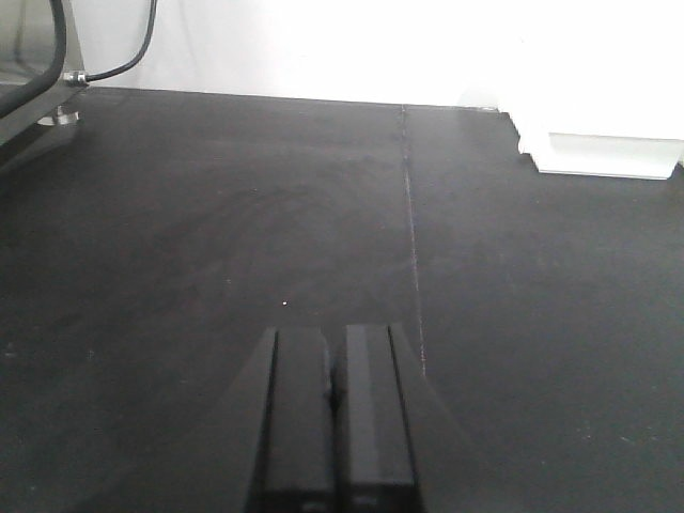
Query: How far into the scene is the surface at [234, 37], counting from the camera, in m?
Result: 0.710 meters, roughly.
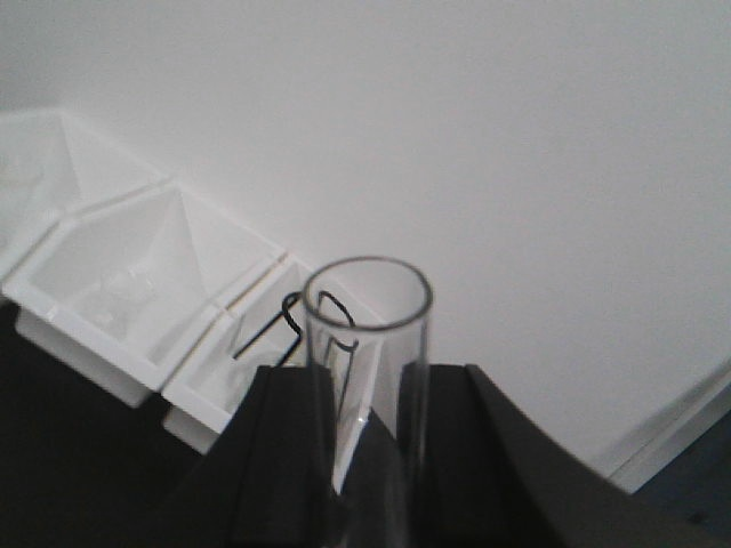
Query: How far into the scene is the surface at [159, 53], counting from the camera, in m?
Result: 0.604 meters, roughly.
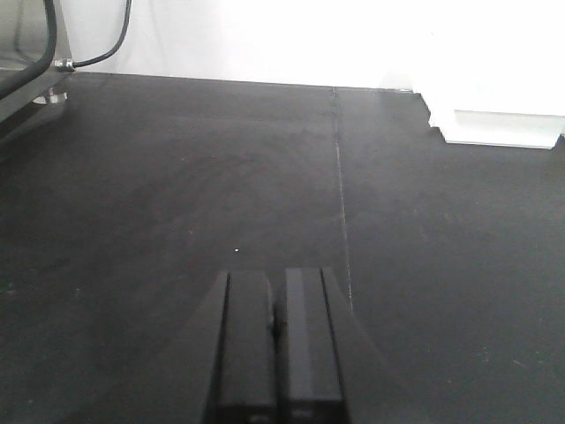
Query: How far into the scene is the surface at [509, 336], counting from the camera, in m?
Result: 0.297 meters, roughly.
